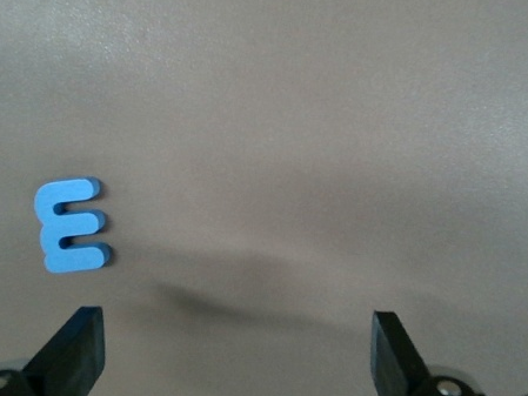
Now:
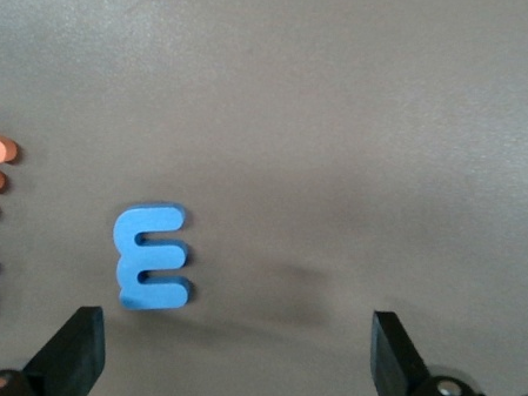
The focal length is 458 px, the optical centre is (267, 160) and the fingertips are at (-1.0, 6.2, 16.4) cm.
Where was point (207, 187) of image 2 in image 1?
[117, 161]
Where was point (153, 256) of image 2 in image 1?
[70, 224]
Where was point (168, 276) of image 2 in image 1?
[87, 242]
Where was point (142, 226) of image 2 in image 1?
[59, 197]
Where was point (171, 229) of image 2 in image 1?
[84, 199]
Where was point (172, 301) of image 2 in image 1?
[90, 263]
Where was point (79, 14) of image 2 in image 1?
out of view
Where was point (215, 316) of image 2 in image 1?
[135, 277]
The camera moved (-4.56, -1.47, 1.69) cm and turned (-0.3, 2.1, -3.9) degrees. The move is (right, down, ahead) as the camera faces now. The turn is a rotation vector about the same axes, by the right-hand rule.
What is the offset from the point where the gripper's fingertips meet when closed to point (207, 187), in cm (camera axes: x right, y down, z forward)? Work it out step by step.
Same point in image 1: (117, 161)
Lens distortion: small
With the camera's turn undone = (117, 161) rotated by (0.3, -2.1, 3.9) degrees = (99, 148)
Disparity in x = 99 − 207 = -108 px
Pixels from centre = 99 − 267 = -168 px
Depth = (focal length × move right − pixels from centre × move ahead) ÷ disparity = (458 × (-4.56) − (-168) × 1.69) ÷ (-108) = (-2088.48 − (-283.92)) ÷ (-108) = -1804.56 ÷ (-108) = 16.7 cm
Right of the camera = (x − centre x) × depth ÷ focal length = (207 − 267) × 16.7 ÷ 458 = -2.2 cm
Down from the camera = (y − centre y) × depth ÷ focal length = (187 − 160) × 16.7 ÷ 458 = 1.0 cm
Offset = (right, down, depth) − fingertips = (-2.2, 1.0, 16.7) − (-1.0, 6.2, 16.4) = (-1.2, -5.2, 0.3) cm
Would the fingertips close on that exact spot? no
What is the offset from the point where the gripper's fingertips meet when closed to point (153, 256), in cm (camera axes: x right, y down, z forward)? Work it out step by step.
Same point in image 1: (70, 224)
Lens distortion: small
With the camera's turn undone = (70, 224) rotated by (0.3, -2.1, 3.9) degrees = (46, 208)
Disparity in x = 46 − 153 = -107 px
Pixels from centre = 46 − 267 = -221 px
Depth = (focal length × move right − pixels from centre × move ahead) ÷ disparity = (458 × (-4.56) − (-221) × 1.69) ÷ (-107) = (-2088.48 − (-373.49)) ÷ (-107) = -1714.99 ÷ (-107) = 16.0 cm
Right of the camera = (x − centre x) × depth ÷ focal length = (153 − 267) × 16.0 ÷ 458 = -4.0 cm
Down from the camera = (y − centre y) × depth ÷ focal length = (256 − 160) × 16.0 ÷ 458 = 3.4 cm
Offset = (right, down, depth) − fingertips = (-4.0, 3.4, 16.0) − (-1.0, 6.2, 16.4) = (-3.0, -2.8, -0.4) cm
Would the fingertips close on that exact spot? no
